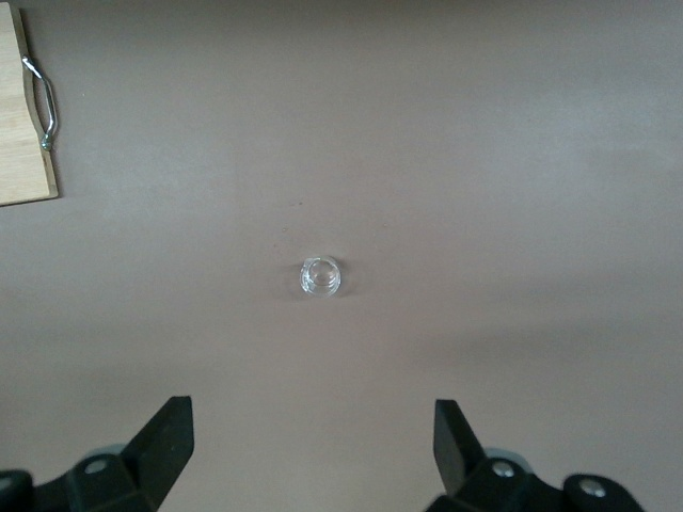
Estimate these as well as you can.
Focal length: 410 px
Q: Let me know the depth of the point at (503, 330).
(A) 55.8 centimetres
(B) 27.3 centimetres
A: (A) 55.8 centimetres
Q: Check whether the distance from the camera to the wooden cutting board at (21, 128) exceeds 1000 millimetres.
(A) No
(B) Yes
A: (A) No
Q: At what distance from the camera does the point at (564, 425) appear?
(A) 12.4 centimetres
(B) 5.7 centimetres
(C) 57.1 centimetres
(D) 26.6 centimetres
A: (C) 57.1 centimetres
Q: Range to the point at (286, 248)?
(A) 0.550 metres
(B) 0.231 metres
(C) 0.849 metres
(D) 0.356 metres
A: (A) 0.550 metres
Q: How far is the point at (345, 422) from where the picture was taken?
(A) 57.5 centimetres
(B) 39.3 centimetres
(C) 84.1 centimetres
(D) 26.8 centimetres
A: (A) 57.5 centimetres
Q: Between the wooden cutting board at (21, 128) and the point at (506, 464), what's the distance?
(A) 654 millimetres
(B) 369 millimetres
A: (A) 654 millimetres
